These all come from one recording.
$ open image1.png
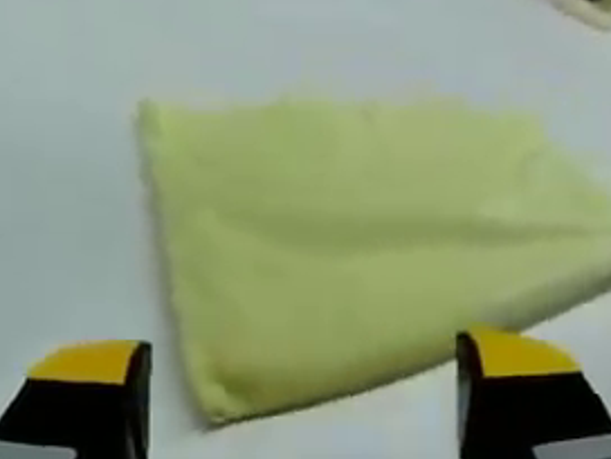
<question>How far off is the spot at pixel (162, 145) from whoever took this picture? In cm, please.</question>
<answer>About 28.7 cm from the camera.</answer>
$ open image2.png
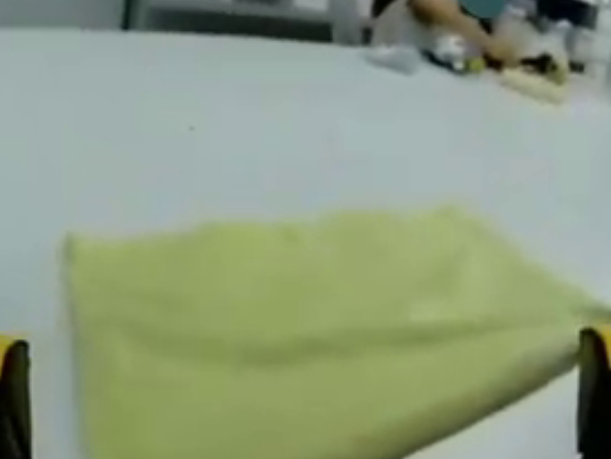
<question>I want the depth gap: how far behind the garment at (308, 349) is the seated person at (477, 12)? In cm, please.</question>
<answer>Around 119.7 cm, I think.</answer>
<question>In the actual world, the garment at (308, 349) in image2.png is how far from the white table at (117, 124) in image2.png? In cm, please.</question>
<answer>Roughly 37.6 cm in a straight line.</answer>
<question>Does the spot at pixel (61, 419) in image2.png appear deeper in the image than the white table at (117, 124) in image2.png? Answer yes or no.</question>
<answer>no</answer>
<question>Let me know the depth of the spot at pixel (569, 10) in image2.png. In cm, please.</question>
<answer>The spot at pixel (569, 10) in image2.png sits about 376.9 cm away.</answer>
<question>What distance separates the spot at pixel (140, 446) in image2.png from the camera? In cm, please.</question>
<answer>The camera is 20.2 cm from the spot at pixel (140, 446) in image2.png.</answer>
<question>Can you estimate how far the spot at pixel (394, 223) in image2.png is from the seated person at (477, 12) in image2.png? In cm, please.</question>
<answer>~139.3 cm</answer>
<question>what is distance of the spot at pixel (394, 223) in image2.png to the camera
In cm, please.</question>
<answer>Around 41.9 cm.</answer>
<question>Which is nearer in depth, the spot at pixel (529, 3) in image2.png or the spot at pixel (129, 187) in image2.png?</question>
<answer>The spot at pixel (129, 187) in image2.png is nearer.</answer>
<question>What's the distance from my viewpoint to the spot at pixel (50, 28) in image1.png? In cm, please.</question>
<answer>Around 37.0 cm.</answer>
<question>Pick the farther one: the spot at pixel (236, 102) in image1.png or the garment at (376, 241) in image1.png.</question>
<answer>That's the spot at pixel (236, 102) in image1.png.</answer>
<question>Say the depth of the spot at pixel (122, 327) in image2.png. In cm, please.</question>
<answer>Estimated at 25.6 cm.</answer>
